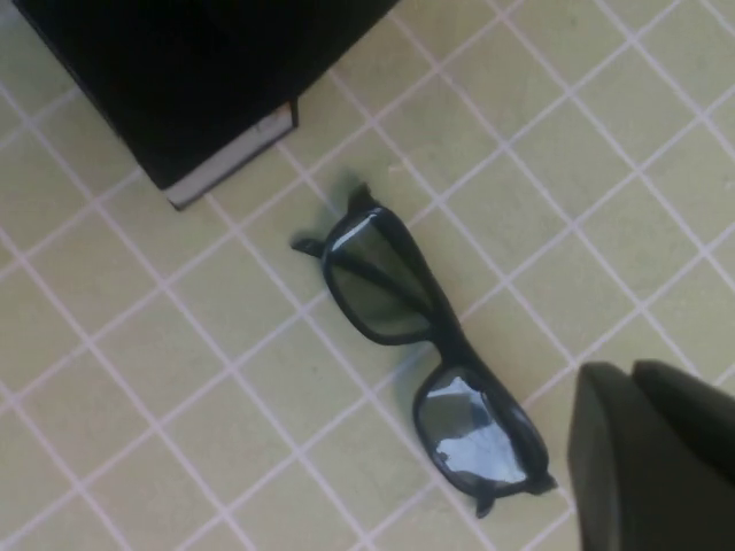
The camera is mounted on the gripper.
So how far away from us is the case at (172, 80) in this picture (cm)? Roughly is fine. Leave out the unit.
28
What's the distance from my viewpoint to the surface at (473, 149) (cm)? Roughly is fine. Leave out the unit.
32
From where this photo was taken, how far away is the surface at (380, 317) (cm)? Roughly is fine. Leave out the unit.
31
